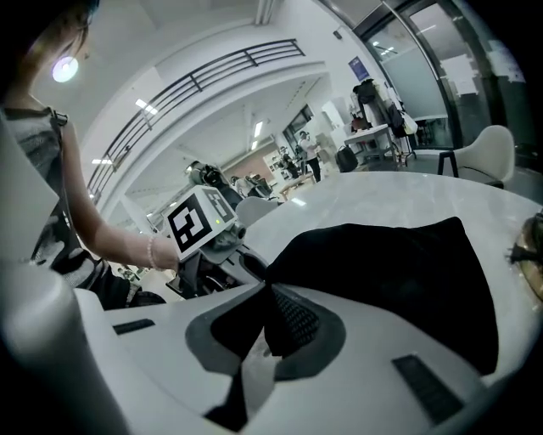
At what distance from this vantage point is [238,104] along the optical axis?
79.68 inches

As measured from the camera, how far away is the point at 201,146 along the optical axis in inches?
124.74

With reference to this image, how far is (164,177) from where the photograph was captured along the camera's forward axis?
3.113m

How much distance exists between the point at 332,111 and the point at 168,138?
3.499 meters

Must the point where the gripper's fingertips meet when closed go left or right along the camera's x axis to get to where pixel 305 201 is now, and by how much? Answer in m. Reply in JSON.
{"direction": "right", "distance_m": 0.166}

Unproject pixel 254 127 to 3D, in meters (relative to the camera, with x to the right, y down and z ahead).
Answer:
(-0.485, -2.888, 3.415)

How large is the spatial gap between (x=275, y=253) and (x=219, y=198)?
0.816 ft

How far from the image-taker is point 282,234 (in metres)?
0.447

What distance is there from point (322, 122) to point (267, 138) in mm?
2090

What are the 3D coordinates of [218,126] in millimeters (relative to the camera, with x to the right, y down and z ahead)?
(-1309, -2375, 2655)

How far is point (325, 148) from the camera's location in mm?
3173

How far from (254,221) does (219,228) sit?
108.4cm

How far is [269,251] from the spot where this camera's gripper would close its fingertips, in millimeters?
298

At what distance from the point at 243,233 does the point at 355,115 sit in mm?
3252

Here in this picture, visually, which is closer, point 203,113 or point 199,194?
point 199,194

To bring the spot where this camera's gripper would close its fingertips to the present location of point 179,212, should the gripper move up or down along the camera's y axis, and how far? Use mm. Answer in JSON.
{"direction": "up", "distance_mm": 63}

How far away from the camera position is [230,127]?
3100 millimetres

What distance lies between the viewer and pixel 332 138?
2.748 m

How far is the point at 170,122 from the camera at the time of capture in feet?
5.260

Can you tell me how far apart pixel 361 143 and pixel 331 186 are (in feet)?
7.436

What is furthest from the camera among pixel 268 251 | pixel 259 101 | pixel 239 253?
pixel 259 101

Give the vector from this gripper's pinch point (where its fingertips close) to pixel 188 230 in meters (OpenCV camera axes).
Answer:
(-0.085, -0.042, 0.023)

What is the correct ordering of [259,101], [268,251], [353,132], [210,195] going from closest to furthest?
[210,195] < [268,251] < [353,132] < [259,101]

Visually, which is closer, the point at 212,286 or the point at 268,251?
the point at 212,286

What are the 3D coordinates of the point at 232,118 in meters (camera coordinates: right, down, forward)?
(-0.961, -2.602, 2.681)

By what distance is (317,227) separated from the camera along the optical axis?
0.368 metres

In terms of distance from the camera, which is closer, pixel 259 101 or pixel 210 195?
pixel 210 195
